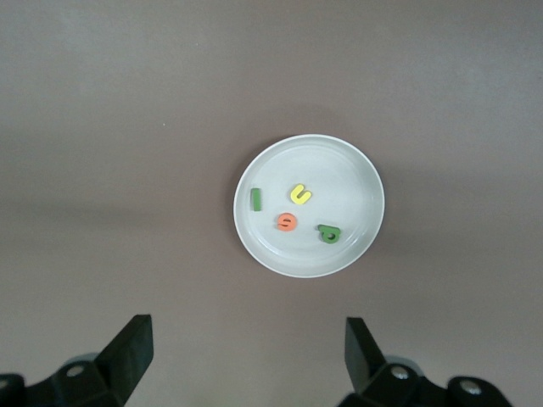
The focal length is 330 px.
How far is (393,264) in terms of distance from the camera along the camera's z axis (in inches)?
19.07

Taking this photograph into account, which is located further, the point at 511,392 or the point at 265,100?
the point at 511,392

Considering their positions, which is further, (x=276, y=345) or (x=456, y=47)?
(x=276, y=345)

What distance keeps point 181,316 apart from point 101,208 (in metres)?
0.199

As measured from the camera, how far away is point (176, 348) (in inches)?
20.38

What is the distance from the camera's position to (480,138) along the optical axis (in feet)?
1.422

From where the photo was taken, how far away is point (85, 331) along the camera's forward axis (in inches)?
19.72

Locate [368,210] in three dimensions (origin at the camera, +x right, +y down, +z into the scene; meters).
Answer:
(0.128, 0.008, 0.444)

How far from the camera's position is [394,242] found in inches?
18.67

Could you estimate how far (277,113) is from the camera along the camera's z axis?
1.359ft

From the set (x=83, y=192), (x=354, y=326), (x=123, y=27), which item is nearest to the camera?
(x=354, y=326)

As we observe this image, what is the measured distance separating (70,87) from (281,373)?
515 millimetres

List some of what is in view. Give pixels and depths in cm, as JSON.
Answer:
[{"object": "beige plate", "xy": [339, 178], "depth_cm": 43.7}]

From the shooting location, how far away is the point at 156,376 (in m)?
0.533

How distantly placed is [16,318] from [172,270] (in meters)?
0.252

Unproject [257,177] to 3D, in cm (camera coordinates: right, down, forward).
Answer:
(-2.1, -3.6, 42.9)

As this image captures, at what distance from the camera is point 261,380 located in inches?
21.34

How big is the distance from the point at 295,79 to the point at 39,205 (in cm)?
37.8
